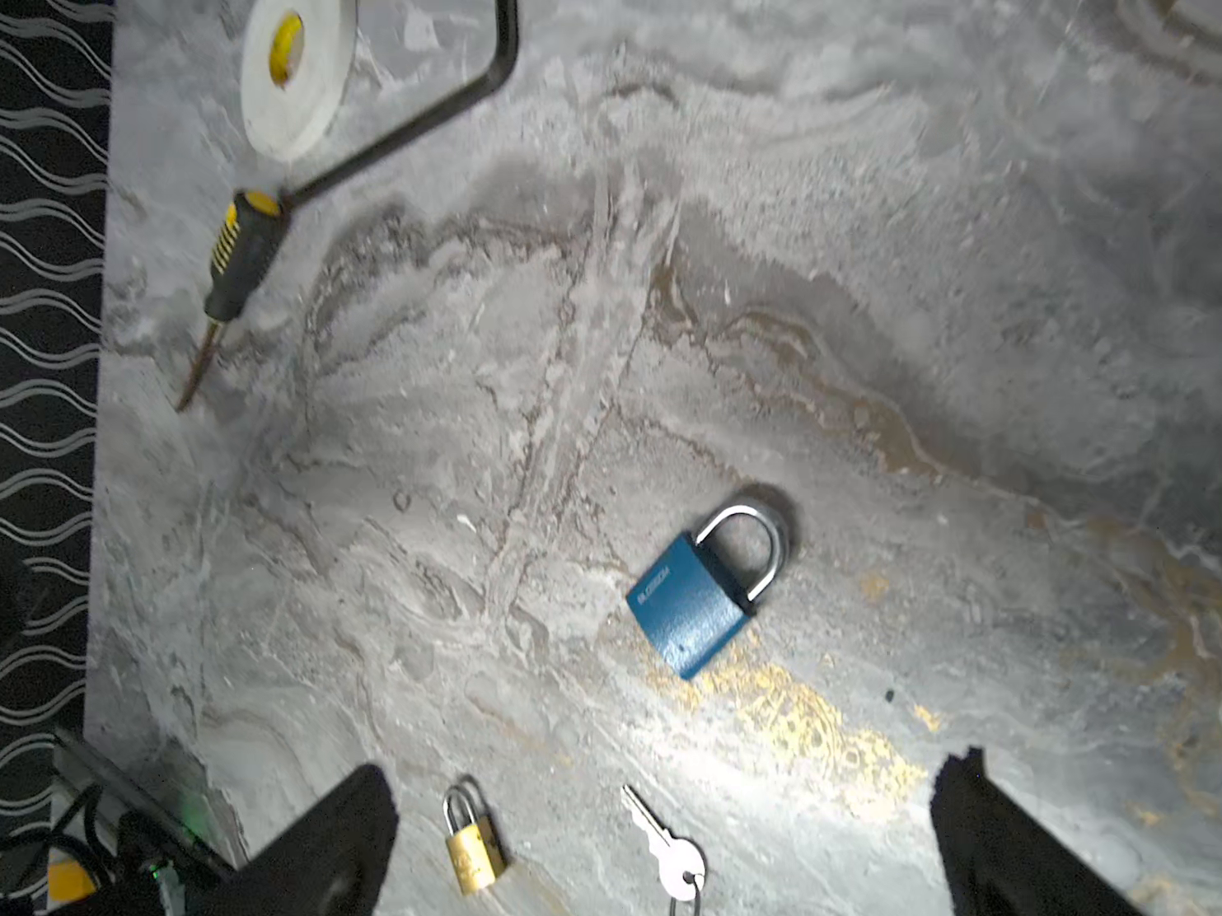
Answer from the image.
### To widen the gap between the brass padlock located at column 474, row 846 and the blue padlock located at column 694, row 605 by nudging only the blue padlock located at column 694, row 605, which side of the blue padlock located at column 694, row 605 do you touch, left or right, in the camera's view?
left

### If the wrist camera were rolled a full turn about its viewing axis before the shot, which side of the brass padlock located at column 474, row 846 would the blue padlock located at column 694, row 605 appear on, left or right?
right

